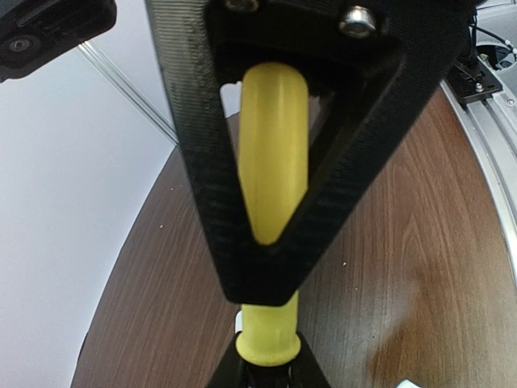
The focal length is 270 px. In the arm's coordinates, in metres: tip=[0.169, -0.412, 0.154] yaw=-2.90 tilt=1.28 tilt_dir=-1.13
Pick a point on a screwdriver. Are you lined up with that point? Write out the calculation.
Screwdriver: pixel (274, 154)
Spot straight below the gripper: (367, 377)
Error right in the image ≈ 0.040 m (measured in the arm's xy plane; from this camera angle, the point appears left of the landing spot)
Error up in the image ≈ 0.016 m
Image right, in the arm's axes = (cos(yaw), sin(yaw)) = (cos(-2.90), sin(-2.90)) = (-0.971, -0.239)
Image up, in the arm's axes = (-sin(yaw), cos(yaw)) = (0.239, -0.971)
Move = error right × image right + error up × image up = 0.040 × (-0.971, -0.239) + 0.016 × (0.239, -0.971) = (-0.035, -0.025) m
New position = tip + move = (0.169, -0.412) + (-0.035, -0.025) = (0.134, -0.437) m
Distance to move = √((-0.035)² + (-0.025)²) = 0.043 m
Lined up (within 0.02 m)? 0.043 ≥ 0.02, so no
